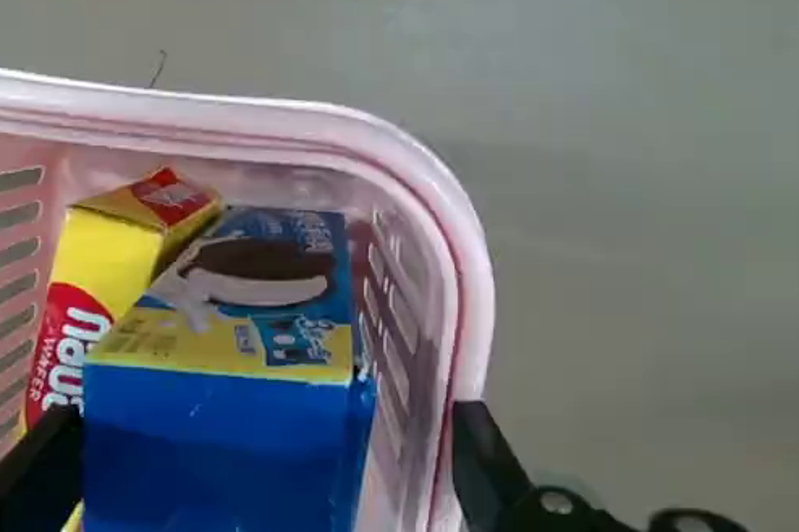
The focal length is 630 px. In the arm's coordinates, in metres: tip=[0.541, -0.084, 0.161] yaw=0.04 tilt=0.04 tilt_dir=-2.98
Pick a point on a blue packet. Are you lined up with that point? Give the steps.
Blue packet: pixel (224, 442)
Spot straight below the gripper: (273, 406)
Error right in the picture ≈ -0.009 m
Error up in the picture ≈ 0.001 m
Picture right, in the arm's axes = (cos(yaw), sin(yaw)) = (cos(0.04), sin(0.04)) = (0.999, 0.040)
Picture up, in the arm's axes = (-sin(yaw), cos(yaw)) = (-0.040, 0.999)
Move = error right × picture right + error up × picture up = -0.009 × (0.999, 0.040) + 0.001 × (-0.040, 0.999) = (-0.009, 0.001) m
Target = tip + move = (0.541, -0.084) + (-0.009, 0.001) = (0.532, -0.083) m
Distance to move = √((-0.009)² + 0.001²) = 0.009 m
Lined up (within 0.02 m)? 0.009 < 0.02, so yes
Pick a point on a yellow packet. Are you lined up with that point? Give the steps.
Yellow packet: pixel (96, 298)
Spot straight below the gripper: (273, 406)
Error right in the picture ≈ -0.069 m
Error up in the picture ≈ 0.008 m
Picture right, in the arm's axes = (cos(yaw), sin(yaw)) = (cos(0.04), sin(0.04)) = (0.999, 0.040)
Picture up, in the arm's axes = (-sin(yaw), cos(yaw)) = (-0.040, 0.999)
Move = error right × picture right + error up × picture up = -0.069 × (0.999, 0.040) + 0.008 × (-0.040, 0.999) = (-0.069, 0.005) m
Target = tip + move = (0.541, -0.084) + (-0.069, 0.005) = (0.472, -0.079) m
Distance to move = √((-0.069)² + 0.005²) = 0.069 m
Lined up (within 0.02 m)? 0.069 ≥ 0.02, so no
